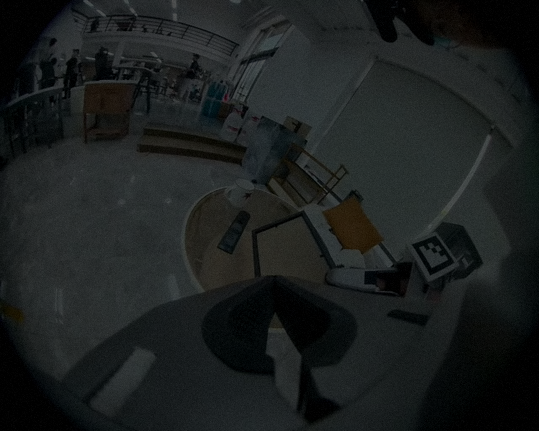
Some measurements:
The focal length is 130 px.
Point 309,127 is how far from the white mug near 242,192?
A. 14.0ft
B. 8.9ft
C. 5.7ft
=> C. 5.7ft
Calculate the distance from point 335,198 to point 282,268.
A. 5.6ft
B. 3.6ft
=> A. 5.6ft
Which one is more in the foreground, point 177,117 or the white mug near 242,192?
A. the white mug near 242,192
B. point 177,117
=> A. the white mug near 242,192
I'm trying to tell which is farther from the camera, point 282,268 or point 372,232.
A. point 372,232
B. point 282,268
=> A. point 372,232
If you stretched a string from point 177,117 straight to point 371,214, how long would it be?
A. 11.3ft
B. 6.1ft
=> A. 11.3ft
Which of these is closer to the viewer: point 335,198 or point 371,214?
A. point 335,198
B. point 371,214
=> B. point 371,214
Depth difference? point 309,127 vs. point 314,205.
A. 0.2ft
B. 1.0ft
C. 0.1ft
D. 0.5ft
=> B. 1.0ft
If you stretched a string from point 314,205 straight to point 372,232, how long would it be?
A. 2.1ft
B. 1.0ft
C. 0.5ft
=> A. 2.1ft
